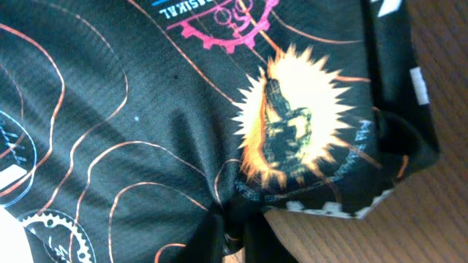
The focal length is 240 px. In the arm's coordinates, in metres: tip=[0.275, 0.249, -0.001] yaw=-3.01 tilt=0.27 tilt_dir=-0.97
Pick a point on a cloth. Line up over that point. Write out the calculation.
Cloth: at (202, 112)
Spot straight below the gripper: (234, 206)
Error right in the picture ≈ -0.014 m
Error up in the picture ≈ 0.040 m
Picture right, in the arm's axes = (cos(yaw), sin(yaw)) = (cos(-3.01), sin(-3.01)) = (-0.991, -0.131)
Picture up, in the arm's axes = (-sin(yaw), cos(yaw)) = (0.131, -0.991)
Move = error right × picture right + error up × picture up = -0.014 × (-0.991, -0.131) + 0.040 × (0.131, -0.991) = (0.019, -0.038) m
Goal = tip + move = (0.275, 0.249) + (0.019, -0.038) = (0.294, 0.211) m
Distance to move = √(0.019² + (-0.038)²) = 0.042 m
Lined up to begin with (within 0.02 m)? 0.042 ≥ 0.02, so no
